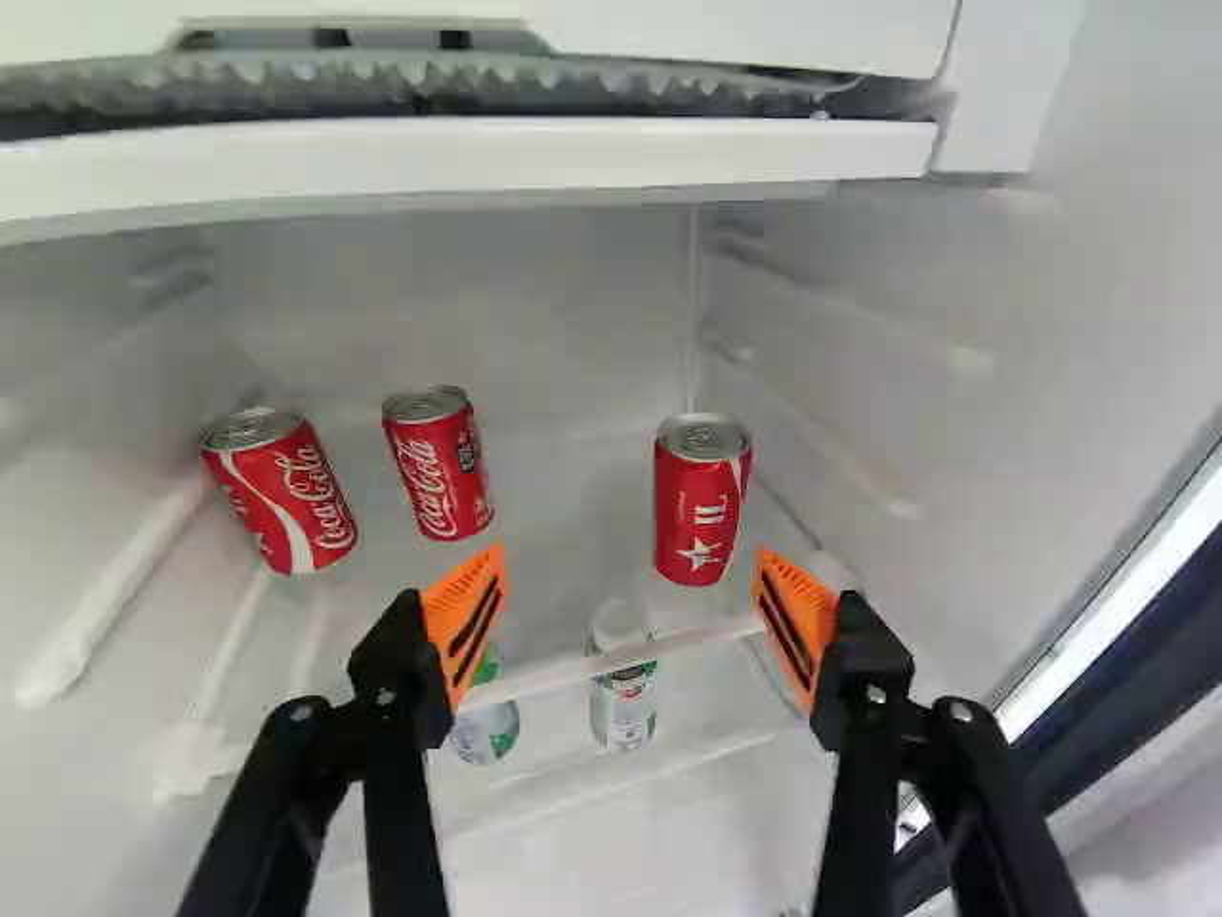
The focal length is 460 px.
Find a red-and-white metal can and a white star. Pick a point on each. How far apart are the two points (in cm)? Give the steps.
Red-and-white metal can: at (281, 491), depth ≈ 27.5 cm
White star: at (699, 553), depth ≈ 28.4 cm
Offset in the image plane ≈ 25.8 cm
Depth offset = 28.4 - 27.5 = 0.9 cm
Total distance = √(offset in the image plane² + depth offset²) = √(25.8² + 0.9²) = 25.8 cm
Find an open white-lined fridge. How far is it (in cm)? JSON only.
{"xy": [535, 287], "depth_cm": 40.1}
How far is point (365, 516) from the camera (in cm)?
44.5
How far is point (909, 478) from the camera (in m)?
0.25
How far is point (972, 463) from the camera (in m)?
0.21
